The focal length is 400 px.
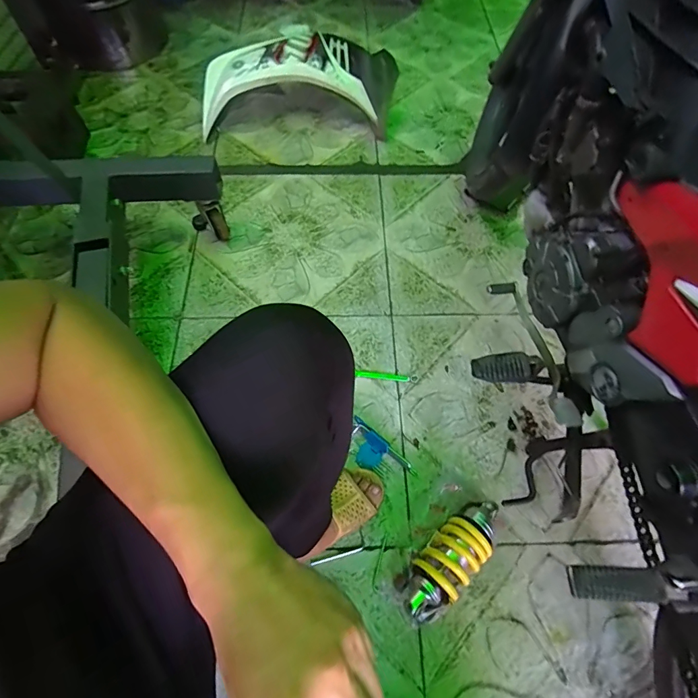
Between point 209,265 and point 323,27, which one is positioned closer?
point 209,265

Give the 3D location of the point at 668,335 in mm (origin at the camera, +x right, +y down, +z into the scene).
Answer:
(352, -15, 442)

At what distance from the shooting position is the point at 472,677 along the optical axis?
65.3 centimetres

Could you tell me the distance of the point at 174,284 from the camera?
1000mm

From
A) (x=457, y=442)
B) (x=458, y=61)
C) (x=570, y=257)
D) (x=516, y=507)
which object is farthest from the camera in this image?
(x=458, y=61)

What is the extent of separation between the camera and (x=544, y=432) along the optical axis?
842 mm

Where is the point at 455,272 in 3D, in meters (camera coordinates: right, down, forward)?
(0.274, -0.198, 1.040)

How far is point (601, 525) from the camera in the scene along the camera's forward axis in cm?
76.6

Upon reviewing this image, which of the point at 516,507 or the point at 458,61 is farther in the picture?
the point at 458,61

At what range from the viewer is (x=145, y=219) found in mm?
1103

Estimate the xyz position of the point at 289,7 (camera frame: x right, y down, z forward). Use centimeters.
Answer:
(-23.3, -133.5, 156.9)

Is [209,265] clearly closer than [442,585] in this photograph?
No

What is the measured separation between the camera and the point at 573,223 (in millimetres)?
643

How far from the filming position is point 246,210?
112.8 centimetres

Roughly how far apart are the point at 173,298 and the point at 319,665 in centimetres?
92.3

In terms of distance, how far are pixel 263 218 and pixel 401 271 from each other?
1.359 ft

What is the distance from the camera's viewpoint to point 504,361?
23.69 inches

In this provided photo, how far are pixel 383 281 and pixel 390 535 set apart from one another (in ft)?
1.921

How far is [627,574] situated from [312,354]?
1.266ft

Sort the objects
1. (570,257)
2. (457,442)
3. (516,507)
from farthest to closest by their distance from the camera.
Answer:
(457,442)
(516,507)
(570,257)

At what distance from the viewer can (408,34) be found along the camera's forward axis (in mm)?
1529

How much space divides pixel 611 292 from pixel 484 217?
63.7 centimetres

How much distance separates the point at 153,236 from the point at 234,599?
1.052 meters
